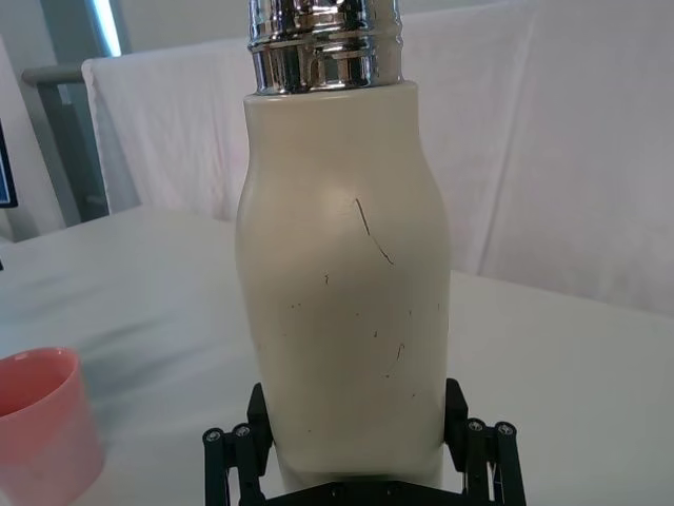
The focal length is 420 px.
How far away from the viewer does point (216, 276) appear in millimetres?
557

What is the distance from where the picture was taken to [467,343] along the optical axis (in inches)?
15.42

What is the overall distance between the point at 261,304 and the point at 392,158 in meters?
0.053

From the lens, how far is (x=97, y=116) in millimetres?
957

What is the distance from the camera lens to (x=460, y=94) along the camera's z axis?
1.602 feet

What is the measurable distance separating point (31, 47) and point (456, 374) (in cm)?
139.6

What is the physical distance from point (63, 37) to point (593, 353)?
1.476 meters

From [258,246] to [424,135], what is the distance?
465 mm

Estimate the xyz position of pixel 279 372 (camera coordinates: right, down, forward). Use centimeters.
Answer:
(-1.9, 3.5, 12.7)

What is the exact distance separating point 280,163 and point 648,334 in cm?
43.2

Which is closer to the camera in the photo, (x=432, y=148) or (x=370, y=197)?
(x=370, y=197)

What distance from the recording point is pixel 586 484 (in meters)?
0.251

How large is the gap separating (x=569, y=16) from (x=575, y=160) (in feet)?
0.468

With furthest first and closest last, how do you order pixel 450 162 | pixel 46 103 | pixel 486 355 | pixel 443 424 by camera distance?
pixel 46 103, pixel 450 162, pixel 486 355, pixel 443 424

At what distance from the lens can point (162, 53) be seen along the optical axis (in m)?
0.768

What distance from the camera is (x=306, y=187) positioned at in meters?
0.103

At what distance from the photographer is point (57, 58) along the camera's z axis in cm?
117.1

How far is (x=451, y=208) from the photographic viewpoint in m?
0.541

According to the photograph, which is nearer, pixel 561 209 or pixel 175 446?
pixel 175 446

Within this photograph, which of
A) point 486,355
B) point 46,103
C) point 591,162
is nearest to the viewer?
point 486,355

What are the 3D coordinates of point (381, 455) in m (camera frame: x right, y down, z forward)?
(0.013, 0.064, 0.134)

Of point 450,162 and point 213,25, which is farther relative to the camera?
point 213,25

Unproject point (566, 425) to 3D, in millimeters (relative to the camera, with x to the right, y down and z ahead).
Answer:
(161, 118, 294)
